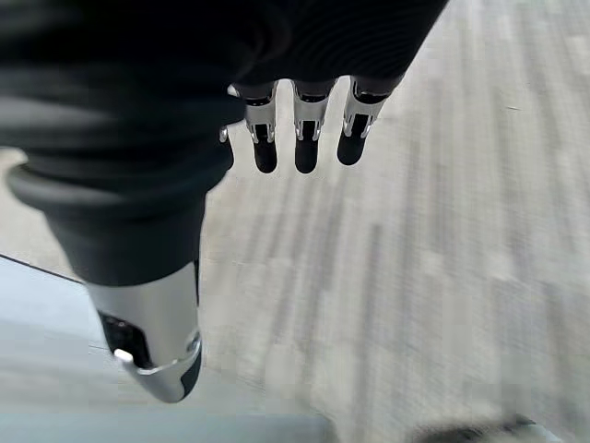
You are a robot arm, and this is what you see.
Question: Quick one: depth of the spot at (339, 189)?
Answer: Somewhere near 72.7 centimeters.

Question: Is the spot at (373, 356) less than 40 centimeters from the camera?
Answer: No

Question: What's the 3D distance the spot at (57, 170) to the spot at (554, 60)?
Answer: 87.2 centimeters or so.

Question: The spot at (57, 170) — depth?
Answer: It's about 5.4 centimeters away.

